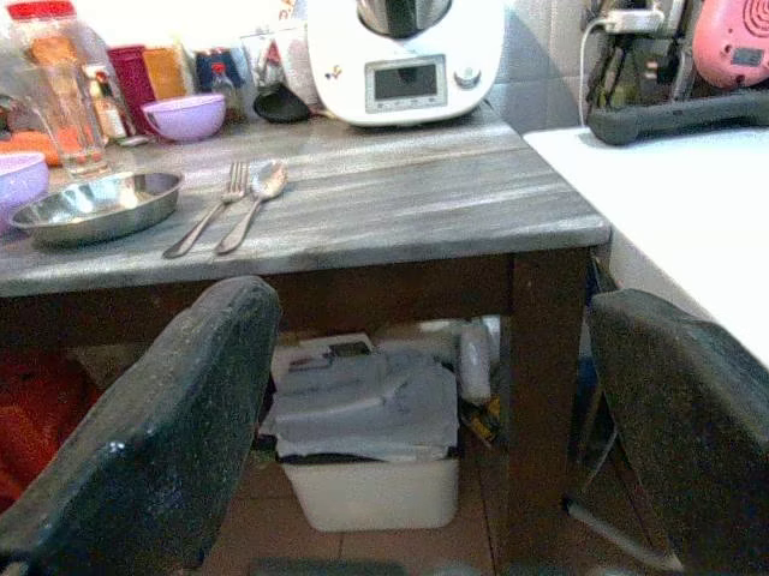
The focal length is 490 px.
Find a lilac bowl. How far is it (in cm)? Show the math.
Pixel: (188, 119)
Endpoints: (150, 124), (224, 113)
Span in the image = √((224 - 150)² + (124 - 113)²) = 75 px
Physical span ≈ 12.3 cm
Depth = focal length · physical span / span in the image = 490 · 12.3 / 75 = 80.4 cm
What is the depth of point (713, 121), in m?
0.56
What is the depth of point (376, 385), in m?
0.90
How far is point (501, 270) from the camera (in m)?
0.39
